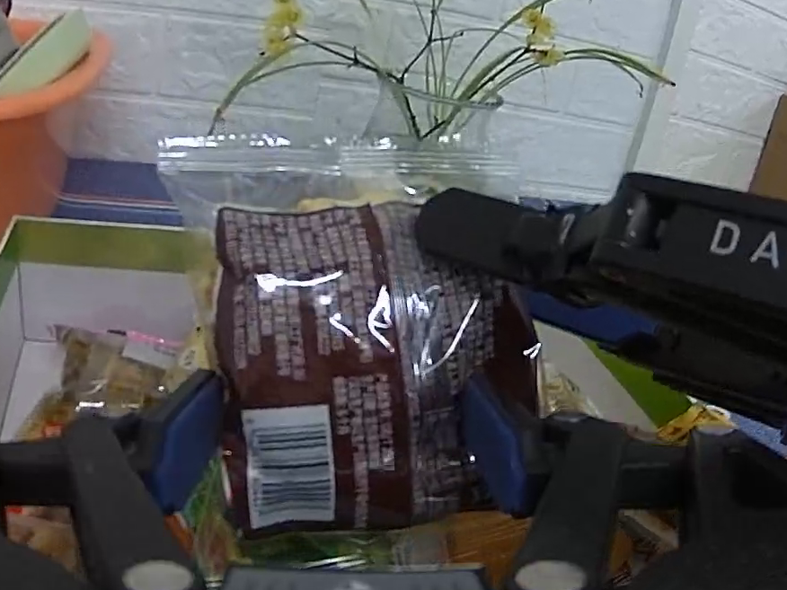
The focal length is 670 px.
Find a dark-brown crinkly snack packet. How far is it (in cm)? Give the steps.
Position in the image: (349, 339)
Opposite edges: (369, 204), (383, 528)
Span in pixels = √((383 − 369)² + (528 − 204)²) = 324 px
True span ≈ 7.5 cm
Depth = focal length × true span / span in pixels = 670 × 7.5 / 324 = 15.5 cm
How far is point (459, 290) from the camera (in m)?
0.154
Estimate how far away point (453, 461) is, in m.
0.140
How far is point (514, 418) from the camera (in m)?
0.110
